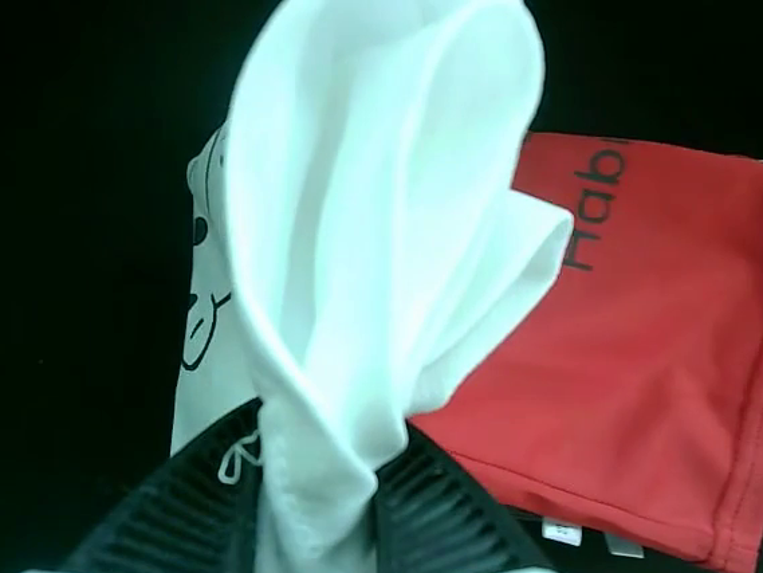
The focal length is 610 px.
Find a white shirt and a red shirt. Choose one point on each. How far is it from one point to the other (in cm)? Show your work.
White shirt: at (372, 254), depth ≈ 11.8 cm
Red shirt: at (638, 348), depth ≈ 22.7 cm
Difference across the image ≈ 10.9 cm
Depth difference = 22.7 - 11.8 = 10.9 cm
Distance = sqrt(difference across the image^2 + depth difference^2) = sqrt(10.9^2 + 10.9^2) = 15.4 cm
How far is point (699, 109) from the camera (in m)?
0.294
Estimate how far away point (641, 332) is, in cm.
22.8
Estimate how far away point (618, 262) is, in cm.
23.5
